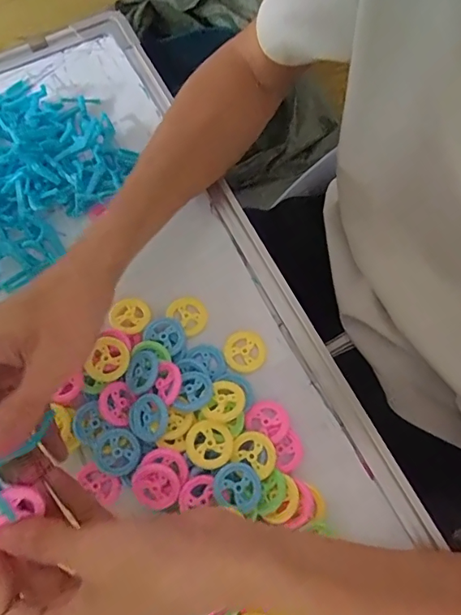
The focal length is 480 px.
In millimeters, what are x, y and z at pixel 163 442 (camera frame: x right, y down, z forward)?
(-43, 86, 303)

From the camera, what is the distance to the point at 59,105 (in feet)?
1.333

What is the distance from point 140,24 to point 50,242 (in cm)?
70.9

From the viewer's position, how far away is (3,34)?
106.5 centimetres

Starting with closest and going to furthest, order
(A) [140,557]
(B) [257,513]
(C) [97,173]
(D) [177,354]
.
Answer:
(A) [140,557]
(B) [257,513]
(D) [177,354]
(C) [97,173]

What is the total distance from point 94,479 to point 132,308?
0.119 metres

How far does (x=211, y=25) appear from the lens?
911 mm

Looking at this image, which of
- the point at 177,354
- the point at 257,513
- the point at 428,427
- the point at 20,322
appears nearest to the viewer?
the point at 20,322

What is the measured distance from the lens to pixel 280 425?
1.046ft

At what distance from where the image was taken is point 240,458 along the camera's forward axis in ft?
0.996

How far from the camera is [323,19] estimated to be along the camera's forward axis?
303mm

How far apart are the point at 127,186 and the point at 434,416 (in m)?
0.313

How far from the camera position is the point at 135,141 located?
0.412 meters

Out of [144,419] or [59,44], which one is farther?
[59,44]

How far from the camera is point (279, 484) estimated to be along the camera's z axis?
299 millimetres

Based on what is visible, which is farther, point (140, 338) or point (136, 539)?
point (140, 338)

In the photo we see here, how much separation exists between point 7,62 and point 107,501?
0.391 metres

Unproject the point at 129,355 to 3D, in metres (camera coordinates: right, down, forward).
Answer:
(-0.069, 0.033, 0.324)

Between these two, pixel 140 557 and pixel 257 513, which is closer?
pixel 140 557

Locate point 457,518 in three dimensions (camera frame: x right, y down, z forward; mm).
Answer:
(230, 213, 483)

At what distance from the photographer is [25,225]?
1.209 ft

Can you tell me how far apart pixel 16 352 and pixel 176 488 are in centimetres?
12.6

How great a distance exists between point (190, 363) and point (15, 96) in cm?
29.2
